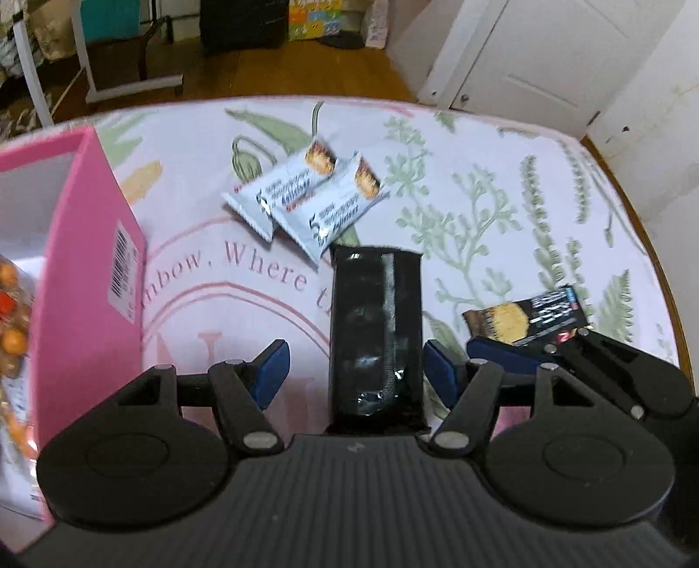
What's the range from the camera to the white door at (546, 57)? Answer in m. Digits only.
0.909
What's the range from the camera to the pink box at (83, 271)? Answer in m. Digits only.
0.103
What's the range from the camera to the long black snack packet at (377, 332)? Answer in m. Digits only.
0.187
